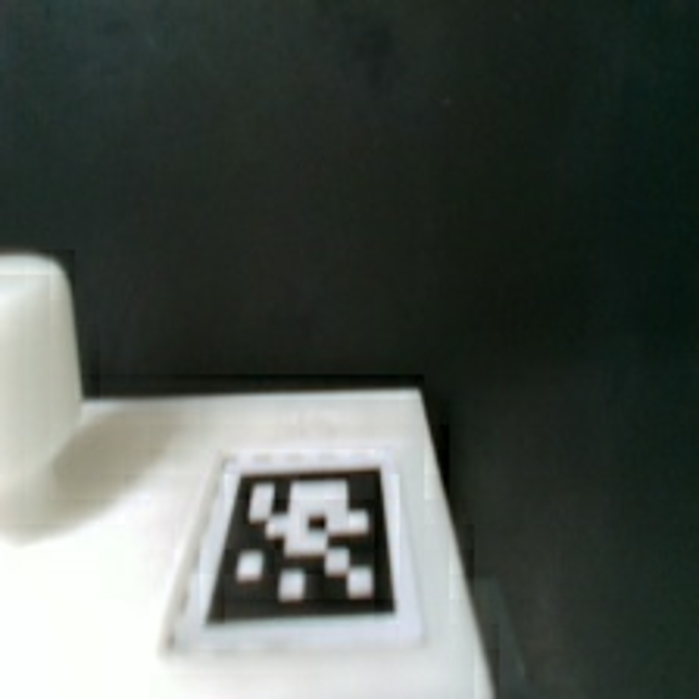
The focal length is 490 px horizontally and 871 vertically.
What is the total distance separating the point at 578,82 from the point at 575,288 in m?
0.020

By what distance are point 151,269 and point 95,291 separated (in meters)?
0.011

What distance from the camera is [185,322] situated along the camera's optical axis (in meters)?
0.091

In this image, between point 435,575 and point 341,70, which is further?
point 341,70

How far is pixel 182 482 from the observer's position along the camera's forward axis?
7.1cm

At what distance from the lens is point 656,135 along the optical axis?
8.5 cm

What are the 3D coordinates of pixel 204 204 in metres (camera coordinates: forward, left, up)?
(0.087, 0.027, 0.014)

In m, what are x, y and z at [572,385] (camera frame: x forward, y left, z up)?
(0.092, -0.040, -0.004)

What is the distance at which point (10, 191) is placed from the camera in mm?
88

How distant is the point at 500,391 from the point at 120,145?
0.073 m

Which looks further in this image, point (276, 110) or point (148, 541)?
point (276, 110)

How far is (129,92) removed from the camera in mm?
85

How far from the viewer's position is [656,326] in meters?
0.090

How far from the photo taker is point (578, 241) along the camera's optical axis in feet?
0.288

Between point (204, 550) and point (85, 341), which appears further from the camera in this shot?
point (85, 341)

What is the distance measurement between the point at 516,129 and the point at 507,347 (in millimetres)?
22

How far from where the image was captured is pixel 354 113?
85 mm

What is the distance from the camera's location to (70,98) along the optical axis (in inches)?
3.35

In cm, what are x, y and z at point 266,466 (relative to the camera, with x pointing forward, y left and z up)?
(7.3, 1.3, -1.0)

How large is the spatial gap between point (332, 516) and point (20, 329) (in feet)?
0.140
